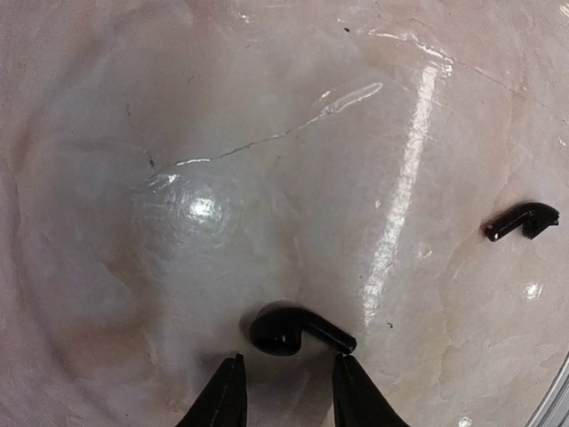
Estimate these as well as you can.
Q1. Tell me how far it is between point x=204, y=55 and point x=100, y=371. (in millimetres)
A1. Around 117 mm.

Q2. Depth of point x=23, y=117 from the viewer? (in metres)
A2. Around 0.08 m.

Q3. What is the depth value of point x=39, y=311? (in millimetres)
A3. Around 92 mm.

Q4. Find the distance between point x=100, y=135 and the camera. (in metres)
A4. Around 0.08 m.

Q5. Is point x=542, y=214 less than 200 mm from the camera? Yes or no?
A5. Yes.

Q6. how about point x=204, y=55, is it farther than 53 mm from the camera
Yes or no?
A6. Yes.

